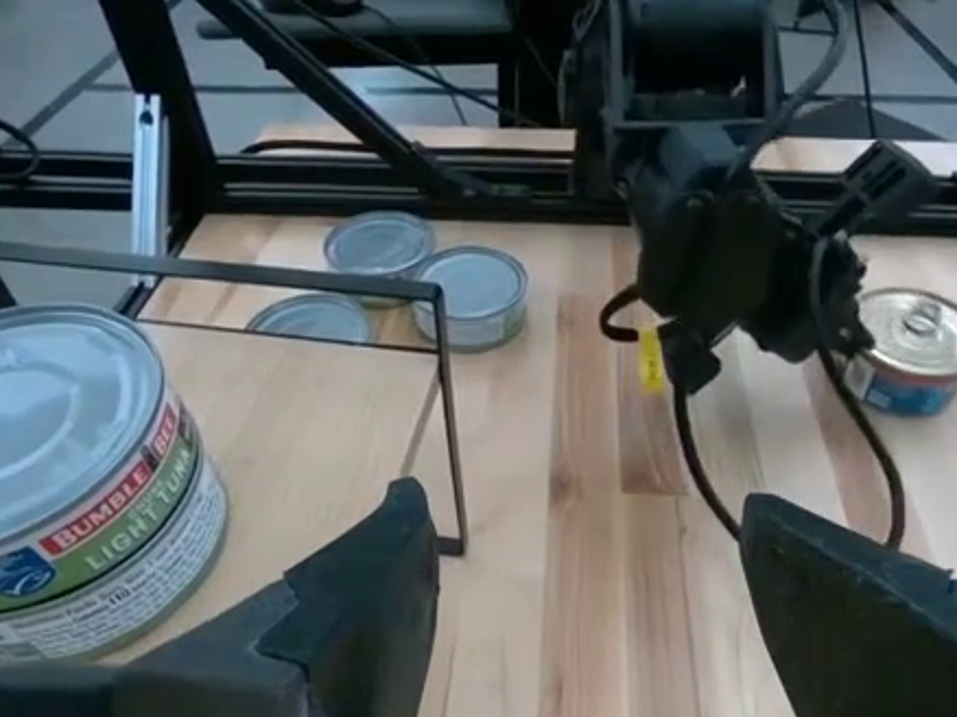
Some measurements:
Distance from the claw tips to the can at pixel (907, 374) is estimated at 405 mm.
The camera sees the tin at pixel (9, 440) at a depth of 182 mm.
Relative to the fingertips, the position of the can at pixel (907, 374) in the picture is higher.
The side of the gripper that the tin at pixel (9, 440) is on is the left.
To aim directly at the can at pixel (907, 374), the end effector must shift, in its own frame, down.
